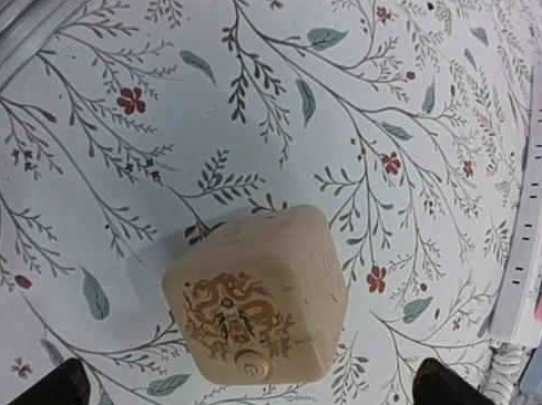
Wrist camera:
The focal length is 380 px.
point x=443, y=346 depth from viewpoint = 0.274 m
point x=33, y=339 depth from viewpoint = 0.147 m
point x=141, y=40 depth from viewpoint = 0.167 m
point x=174, y=132 depth from viewpoint = 0.176 m
point x=100, y=178 depth from viewpoint = 0.161 m
point x=72, y=120 depth from viewpoint = 0.154 m
depth of point x=308, y=58 = 0.209 m
distance from point x=33, y=339 to point x=308, y=58 = 0.211 m
